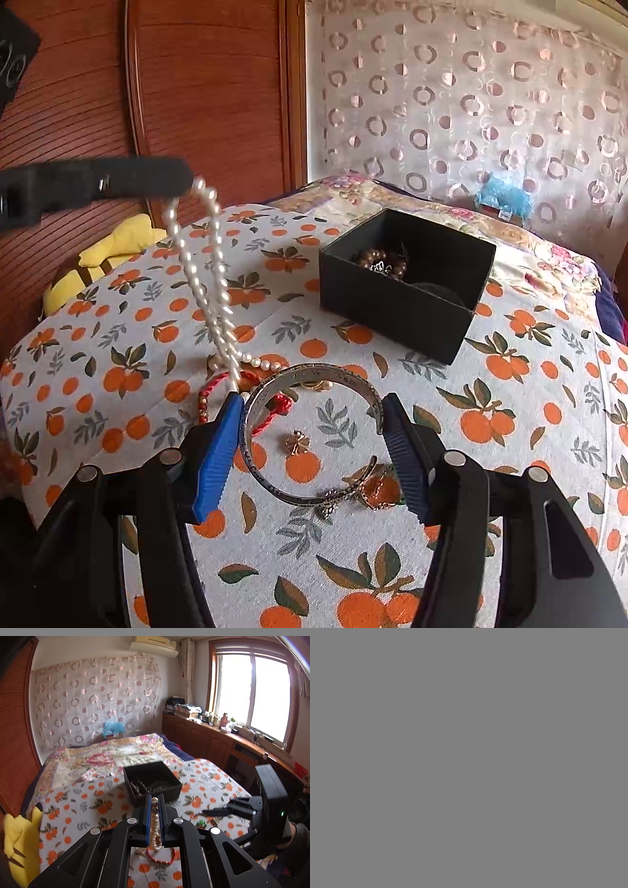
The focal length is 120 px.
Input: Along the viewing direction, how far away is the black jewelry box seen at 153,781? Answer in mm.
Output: 378 millimetres
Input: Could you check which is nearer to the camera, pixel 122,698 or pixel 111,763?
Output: Pixel 111,763
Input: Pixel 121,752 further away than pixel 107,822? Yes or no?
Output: Yes
